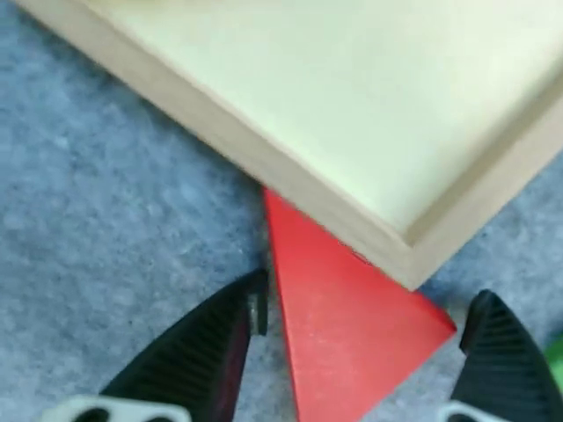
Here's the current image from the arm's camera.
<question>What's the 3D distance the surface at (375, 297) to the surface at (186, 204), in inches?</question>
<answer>approx. 2.2 inches</answer>
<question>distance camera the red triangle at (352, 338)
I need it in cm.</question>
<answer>approx. 11.1 centimetres</answer>
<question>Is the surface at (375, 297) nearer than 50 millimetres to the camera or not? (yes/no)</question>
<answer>no</answer>
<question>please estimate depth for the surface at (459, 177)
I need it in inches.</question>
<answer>approx. 3.9 inches</answer>
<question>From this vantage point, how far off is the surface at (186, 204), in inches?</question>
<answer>approx. 4.2 inches</answer>
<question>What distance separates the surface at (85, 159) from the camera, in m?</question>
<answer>approx. 0.102 metres</answer>
